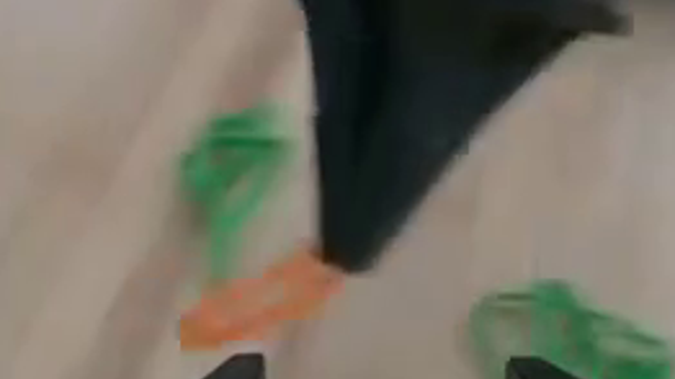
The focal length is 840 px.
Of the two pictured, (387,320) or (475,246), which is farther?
(475,246)

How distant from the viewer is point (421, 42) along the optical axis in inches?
7.00

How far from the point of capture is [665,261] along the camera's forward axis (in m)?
0.311

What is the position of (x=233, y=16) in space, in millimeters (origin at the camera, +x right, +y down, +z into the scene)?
(-48, -79, 391)

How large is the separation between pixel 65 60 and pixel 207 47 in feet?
0.206

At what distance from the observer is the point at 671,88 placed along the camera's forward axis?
0.369m

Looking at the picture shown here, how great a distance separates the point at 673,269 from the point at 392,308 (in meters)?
0.105

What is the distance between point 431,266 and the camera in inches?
12.04

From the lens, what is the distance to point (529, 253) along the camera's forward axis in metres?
0.311

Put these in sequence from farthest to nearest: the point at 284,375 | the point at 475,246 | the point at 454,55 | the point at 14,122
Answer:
the point at 14,122
the point at 475,246
the point at 284,375
the point at 454,55

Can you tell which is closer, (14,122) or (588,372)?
(588,372)

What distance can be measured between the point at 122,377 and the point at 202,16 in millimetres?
184

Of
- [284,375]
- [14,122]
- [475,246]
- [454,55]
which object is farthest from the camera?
[14,122]

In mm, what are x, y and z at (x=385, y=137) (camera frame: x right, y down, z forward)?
(10, -11, 183)

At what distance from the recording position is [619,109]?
1.181ft

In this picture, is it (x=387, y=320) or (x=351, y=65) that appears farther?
(x=387, y=320)

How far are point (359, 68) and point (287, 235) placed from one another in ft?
0.463

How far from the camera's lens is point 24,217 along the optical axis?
31.4cm

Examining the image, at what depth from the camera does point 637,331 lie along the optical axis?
29.1cm

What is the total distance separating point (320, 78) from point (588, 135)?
0.196 metres

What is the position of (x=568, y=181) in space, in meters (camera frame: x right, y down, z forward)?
(0.091, -0.003, 0.334)

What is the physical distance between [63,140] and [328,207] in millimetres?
185

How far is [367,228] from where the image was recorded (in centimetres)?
18.9
